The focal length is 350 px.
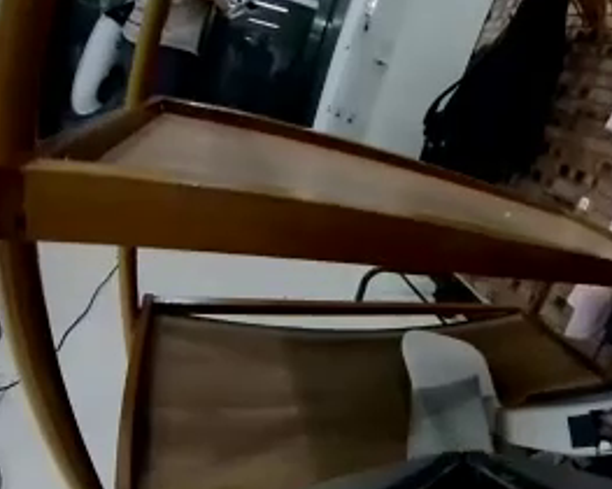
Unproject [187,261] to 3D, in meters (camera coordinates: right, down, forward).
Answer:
(-0.478, 0.064, 1.505)

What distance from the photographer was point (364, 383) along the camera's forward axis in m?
0.386

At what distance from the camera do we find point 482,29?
1.573 meters

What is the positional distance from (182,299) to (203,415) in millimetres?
172

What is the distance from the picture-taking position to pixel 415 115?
5.620 ft

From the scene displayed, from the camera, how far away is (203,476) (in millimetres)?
252

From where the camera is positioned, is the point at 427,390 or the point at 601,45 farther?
the point at 601,45

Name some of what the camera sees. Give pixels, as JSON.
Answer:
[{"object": "slipper", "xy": [452, 397]}]

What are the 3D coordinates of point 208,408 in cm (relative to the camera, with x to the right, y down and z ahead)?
(-9.7, 14.5, 32.0)

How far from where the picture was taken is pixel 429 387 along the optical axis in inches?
13.46

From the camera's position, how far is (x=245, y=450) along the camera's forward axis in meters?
0.281

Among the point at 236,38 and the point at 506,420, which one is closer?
the point at 506,420

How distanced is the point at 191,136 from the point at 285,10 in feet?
8.370

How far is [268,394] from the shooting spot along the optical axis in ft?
1.150

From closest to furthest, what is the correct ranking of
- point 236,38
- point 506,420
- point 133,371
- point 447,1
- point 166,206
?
point 166,206
point 506,420
point 133,371
point 447,1
point 236,38

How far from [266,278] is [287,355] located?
3.554 feet

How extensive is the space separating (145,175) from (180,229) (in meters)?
0.020

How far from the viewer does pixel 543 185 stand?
3.654 feet
